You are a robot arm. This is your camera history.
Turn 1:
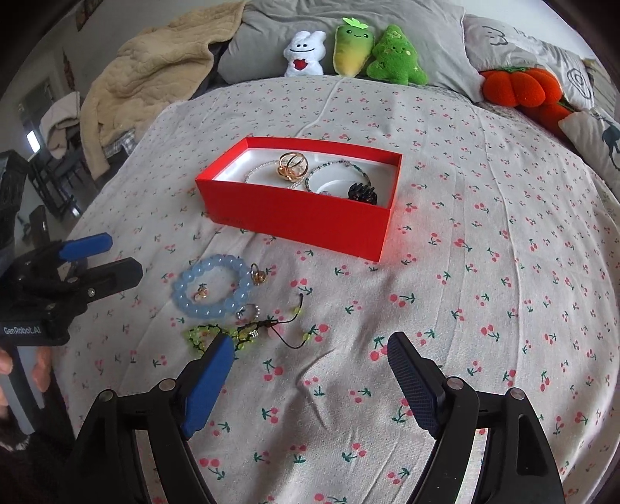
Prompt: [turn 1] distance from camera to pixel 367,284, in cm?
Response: roughly 18.2 cm

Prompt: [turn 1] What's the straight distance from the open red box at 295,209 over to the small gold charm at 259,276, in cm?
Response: roughly 6.3 cm

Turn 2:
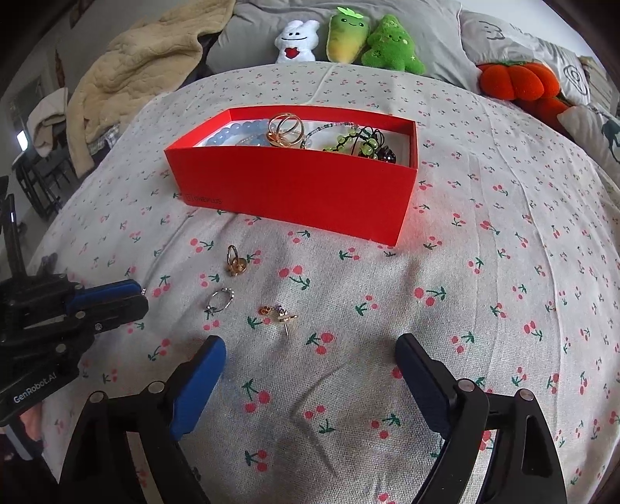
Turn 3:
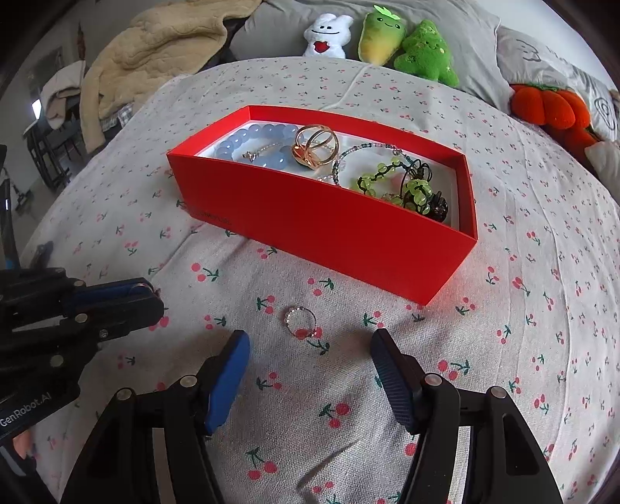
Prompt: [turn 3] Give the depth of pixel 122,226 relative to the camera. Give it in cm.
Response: roughly 15.9 cm

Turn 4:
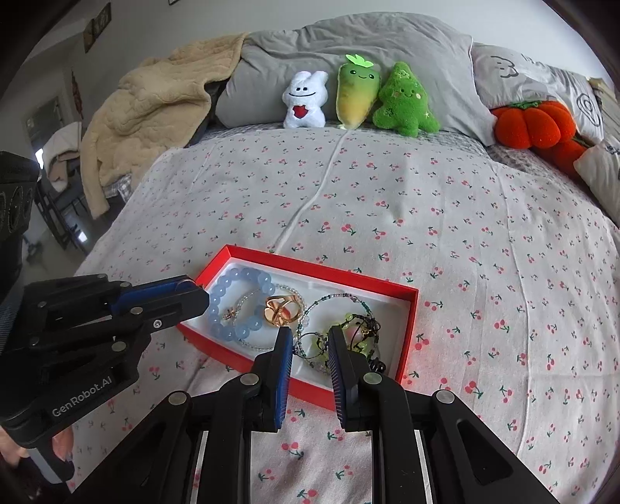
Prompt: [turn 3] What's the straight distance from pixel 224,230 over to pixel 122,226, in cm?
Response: roughly 10.8 cm

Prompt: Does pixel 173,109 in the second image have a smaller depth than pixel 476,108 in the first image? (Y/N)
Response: N

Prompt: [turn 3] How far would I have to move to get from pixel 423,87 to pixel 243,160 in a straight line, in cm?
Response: roughly 34.6 cm

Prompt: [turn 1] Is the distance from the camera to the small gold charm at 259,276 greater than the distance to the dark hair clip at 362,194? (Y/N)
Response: Y

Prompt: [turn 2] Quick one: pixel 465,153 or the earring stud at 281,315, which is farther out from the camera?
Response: pixel 465,153

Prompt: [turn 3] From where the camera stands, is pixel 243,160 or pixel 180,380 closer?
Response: pixel 180,380

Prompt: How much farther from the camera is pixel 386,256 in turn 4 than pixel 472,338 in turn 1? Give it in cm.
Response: 10.2 cm

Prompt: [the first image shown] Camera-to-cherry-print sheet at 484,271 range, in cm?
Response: roughly 17.1 cm

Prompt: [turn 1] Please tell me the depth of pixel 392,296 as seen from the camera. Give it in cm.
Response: roughly 17.3 cm

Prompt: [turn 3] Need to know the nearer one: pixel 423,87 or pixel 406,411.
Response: pixel 406,411

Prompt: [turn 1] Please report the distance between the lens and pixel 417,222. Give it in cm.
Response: roughly 21.3 cm

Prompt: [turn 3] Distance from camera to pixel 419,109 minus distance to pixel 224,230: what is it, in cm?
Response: roughly 9.5 cm

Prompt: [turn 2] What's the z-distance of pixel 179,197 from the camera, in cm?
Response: roughly 18.7 cm

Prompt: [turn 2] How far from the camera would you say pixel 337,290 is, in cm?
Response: roughly 13.0 cm

